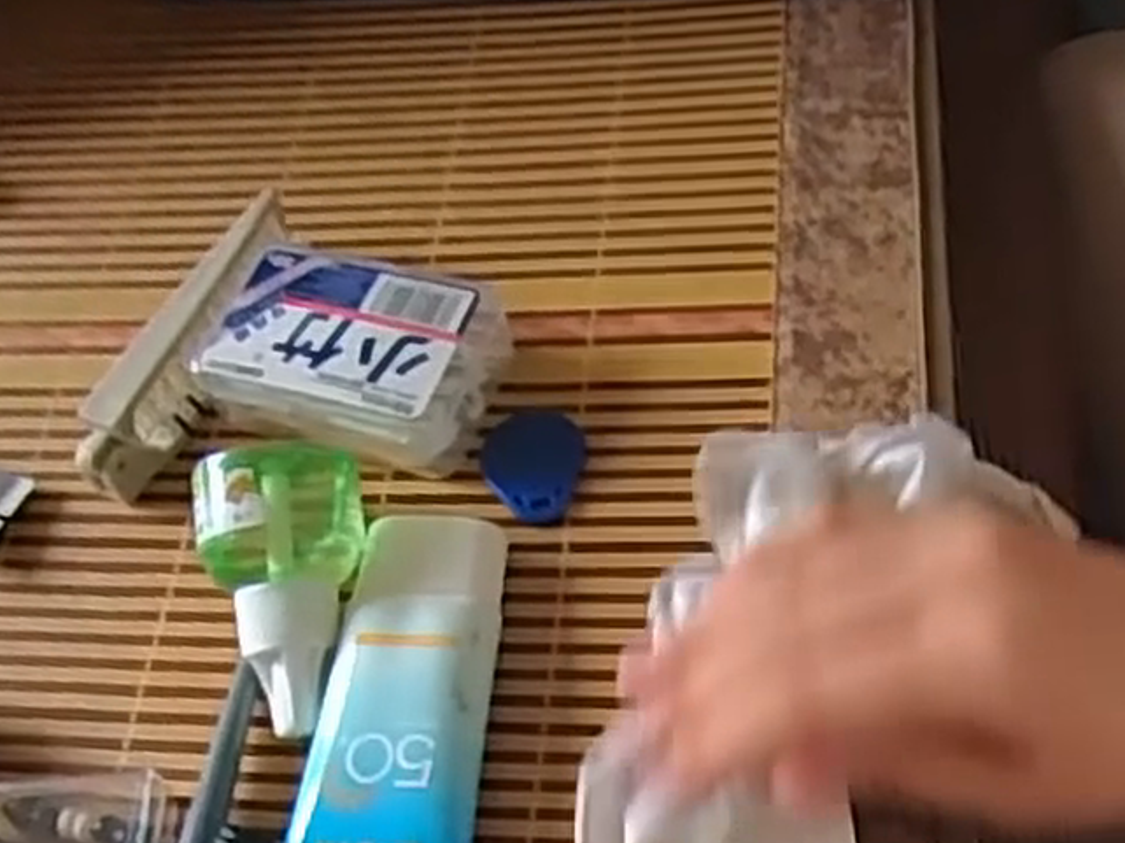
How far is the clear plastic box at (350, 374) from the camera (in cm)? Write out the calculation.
Opposite edges: (221, 315), (493, 391)
Real span ≈ 8.7 cm
Span in pixels = sqrt((493 - 221)^2 + (391 - 315)^2) = 282 px
Focal length ≈ 1390 px
Depth = focal length * real span / span in pixels = 1390 * 8.7 / 282 = 42.9 cm
